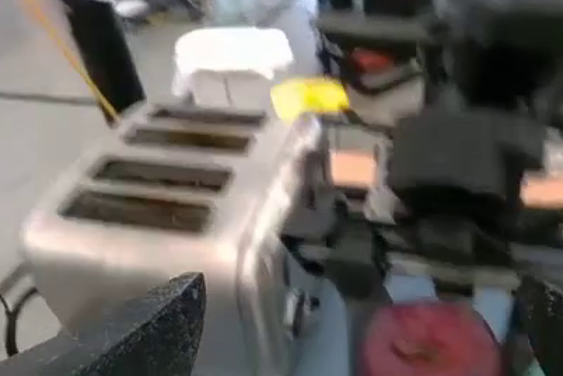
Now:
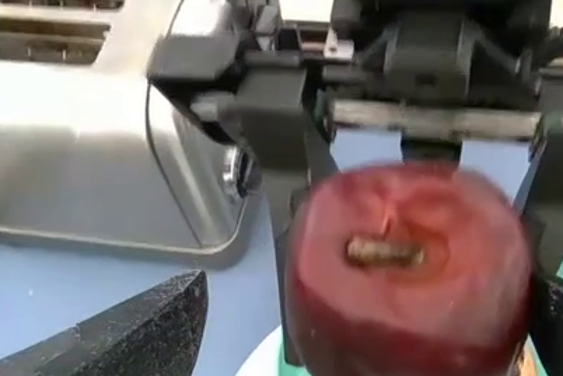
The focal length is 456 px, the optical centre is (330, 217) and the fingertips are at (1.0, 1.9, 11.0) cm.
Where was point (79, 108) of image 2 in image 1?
[185, 261]
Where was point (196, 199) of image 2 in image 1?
[261, 339]
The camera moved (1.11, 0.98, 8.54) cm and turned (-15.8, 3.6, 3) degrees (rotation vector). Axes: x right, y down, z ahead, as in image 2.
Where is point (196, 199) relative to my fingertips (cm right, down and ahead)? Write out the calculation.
Match in image 1: (261, 339)
Lens distortion: small
Without the rotation = (261, 339) rotated by (15.8, -3.6, -3) degrees = (237, 215)
Parallax in x = 237 − 196 = 41 px
Pixels from centre = 237 − 330 = -93 px
Depth = (focal length × move right − pixels from centre × move ahead) ÷ parallax = (456 × 1.11 − (-93) × 8.54) ÷ 41 = (506.16 − (-794.22)) ÷ 41 = 1300.38 ÷ 41 = 31.7 cm
Right of the camera = (x − centre x) × depth ÷ focal length = (196 − 330) × 31.7 ÷ 456 = -9.3 cm
Down from the camera = (y − centre y) × depth ÷ focal length = (199 − 217) × 31.7 ÷ 456 = -1.3 cm
From the fingertips = (right, down, depth) − fingertips = (-9.3, -1.3, 31.7) − (1.0, 1.9, 11.0) = (-10.3, -3.2, 20.7) cm
Would closing now pinch that exact spot? no
